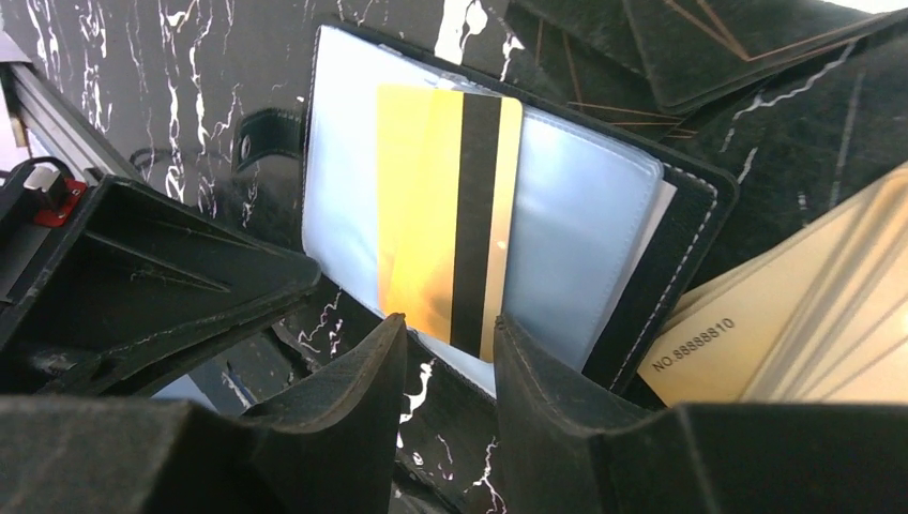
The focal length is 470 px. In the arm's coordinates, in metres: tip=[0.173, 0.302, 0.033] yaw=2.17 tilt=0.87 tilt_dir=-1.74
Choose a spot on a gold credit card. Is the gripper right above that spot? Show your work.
Gold credit card: at (449, 131)
Where the gripper would land: (465, 312)
Error right in the image: about -0.005 m
Error up in the image: about 0.058 m
Image right, in the arm's axes = (cos(yaw), sin(yaw)) = (cos(2.17), sin(2.17)) = (-0.564, 0.826)
Image up, in the arm's axes = (-sin(yaw), cos(yaw)) = (-0.826, -0.564)
Move = error right * image right + error up * image up = -0.005 * (-0.564, 0.826) + 0.058 * (-0.826, -0.564) = (-0.045, -0.037) m
Goal = tip + move = (0.173, 0.302) + (-0.045, -0.037) = (0.128, 0.265) m
Distance to move = sqrt((-0.045)^2 + (-0.037)^2) = 0.058 m
Lined up (within 0.02 m)? 0.058 >= 0.02, so no
